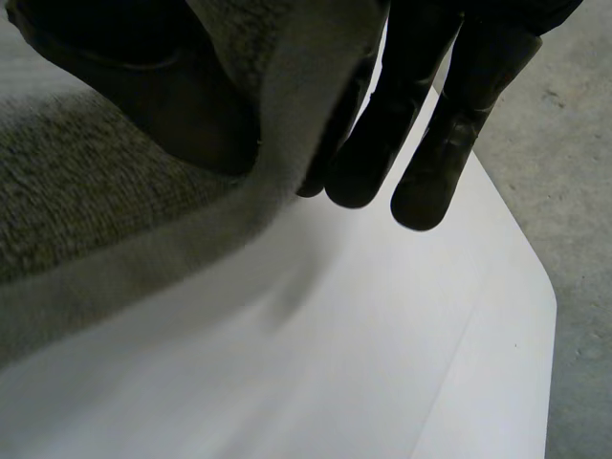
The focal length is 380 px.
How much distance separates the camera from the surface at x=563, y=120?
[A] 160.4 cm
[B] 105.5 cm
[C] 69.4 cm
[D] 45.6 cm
D

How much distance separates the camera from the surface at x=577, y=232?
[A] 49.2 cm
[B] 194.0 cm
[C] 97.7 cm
A

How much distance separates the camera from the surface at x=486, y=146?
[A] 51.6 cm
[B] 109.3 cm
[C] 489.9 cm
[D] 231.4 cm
A

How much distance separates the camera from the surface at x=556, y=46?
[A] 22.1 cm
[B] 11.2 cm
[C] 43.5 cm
C

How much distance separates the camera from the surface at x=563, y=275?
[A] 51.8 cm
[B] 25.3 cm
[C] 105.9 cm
A

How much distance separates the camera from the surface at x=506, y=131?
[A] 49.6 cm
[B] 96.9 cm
A

